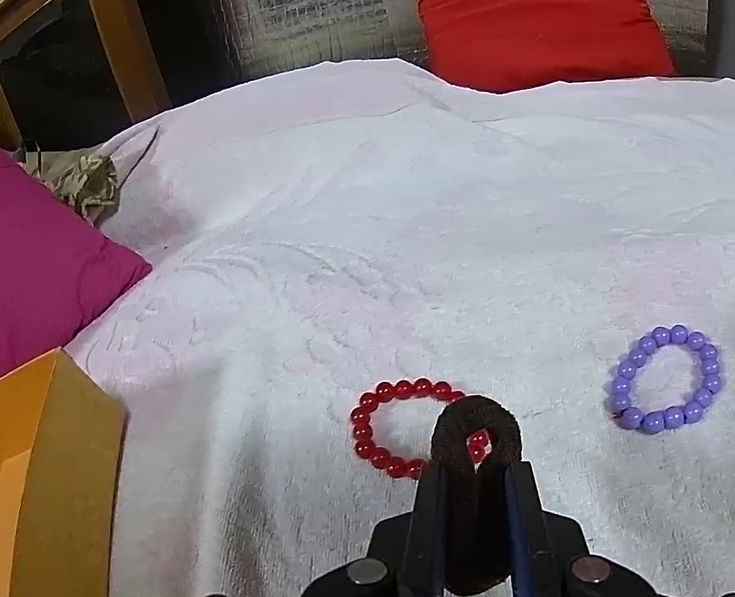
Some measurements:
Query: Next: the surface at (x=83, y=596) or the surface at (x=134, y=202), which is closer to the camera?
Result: the surface at (x=83, y=596)
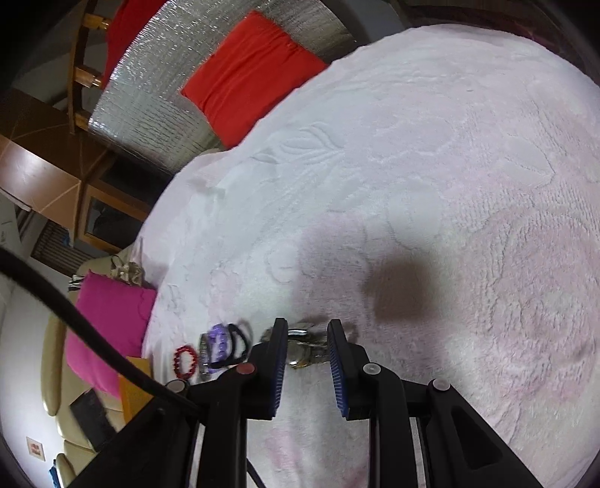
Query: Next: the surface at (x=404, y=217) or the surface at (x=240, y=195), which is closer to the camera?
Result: the surface at (x=404, y=217)
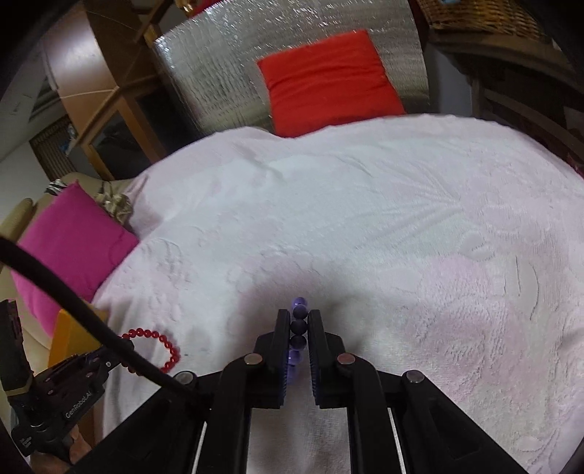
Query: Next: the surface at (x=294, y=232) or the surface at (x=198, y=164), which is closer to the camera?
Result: the surface at (x=294, y=232)
